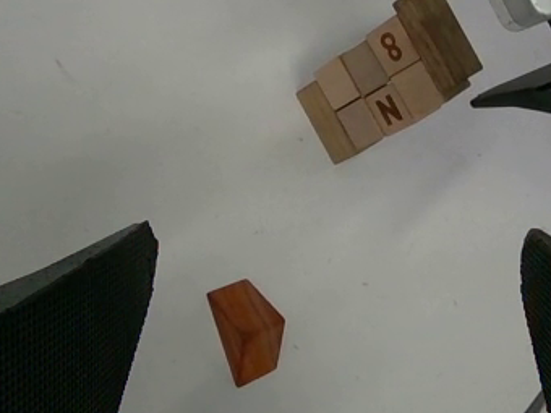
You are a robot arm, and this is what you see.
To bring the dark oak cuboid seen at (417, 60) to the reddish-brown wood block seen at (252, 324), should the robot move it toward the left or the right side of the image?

Left

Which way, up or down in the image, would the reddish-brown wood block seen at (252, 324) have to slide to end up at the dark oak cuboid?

Up

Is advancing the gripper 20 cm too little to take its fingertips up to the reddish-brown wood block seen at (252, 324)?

No

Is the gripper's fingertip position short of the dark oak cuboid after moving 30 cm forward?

No

